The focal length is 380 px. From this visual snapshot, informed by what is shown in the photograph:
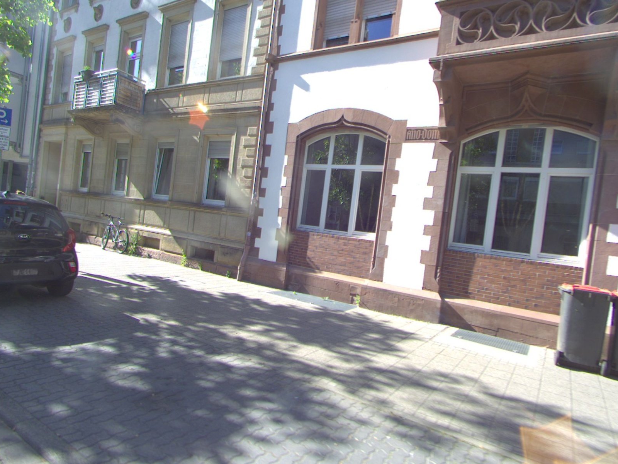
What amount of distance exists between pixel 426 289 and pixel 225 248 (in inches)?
202

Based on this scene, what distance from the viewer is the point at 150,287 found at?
7.44 meters

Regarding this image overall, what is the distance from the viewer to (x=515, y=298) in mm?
6090

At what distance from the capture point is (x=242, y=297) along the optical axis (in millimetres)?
7372

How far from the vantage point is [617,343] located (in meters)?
4.65

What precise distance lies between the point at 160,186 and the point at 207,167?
2.46 m

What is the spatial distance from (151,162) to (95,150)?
3.23 meters

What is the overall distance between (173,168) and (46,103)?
8.91 m

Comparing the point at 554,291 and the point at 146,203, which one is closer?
the point at 554,291

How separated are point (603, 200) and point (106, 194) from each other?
533 inches

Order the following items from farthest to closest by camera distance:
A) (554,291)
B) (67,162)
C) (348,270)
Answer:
(67,162)
(348,270)
(554,291)

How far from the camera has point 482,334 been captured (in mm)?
6205

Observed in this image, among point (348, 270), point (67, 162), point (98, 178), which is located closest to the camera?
point (348, 270)

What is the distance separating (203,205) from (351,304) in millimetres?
5232

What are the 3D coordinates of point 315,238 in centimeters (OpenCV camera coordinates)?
(14, 14, 835)

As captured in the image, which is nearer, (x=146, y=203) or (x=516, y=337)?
(x=516, y=337)

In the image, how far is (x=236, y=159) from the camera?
9.76 meters

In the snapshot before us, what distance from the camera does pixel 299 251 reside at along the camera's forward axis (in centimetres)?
856

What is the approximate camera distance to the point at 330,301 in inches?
305

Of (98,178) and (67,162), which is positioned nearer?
(98,178)

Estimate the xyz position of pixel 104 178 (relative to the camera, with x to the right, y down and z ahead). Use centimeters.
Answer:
(-684, -171, 1316)

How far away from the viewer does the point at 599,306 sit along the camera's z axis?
4.66 meters

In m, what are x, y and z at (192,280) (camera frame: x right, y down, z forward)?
(-2.61, 1.05, 8.70)
